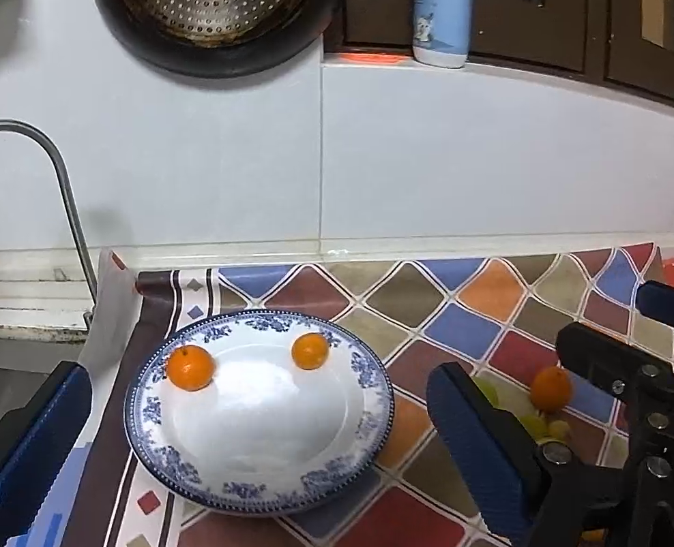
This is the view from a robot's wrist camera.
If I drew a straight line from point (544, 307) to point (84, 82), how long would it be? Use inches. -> 22.3
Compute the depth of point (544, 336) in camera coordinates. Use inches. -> 16.8
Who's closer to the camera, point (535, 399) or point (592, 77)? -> point (535, 399)
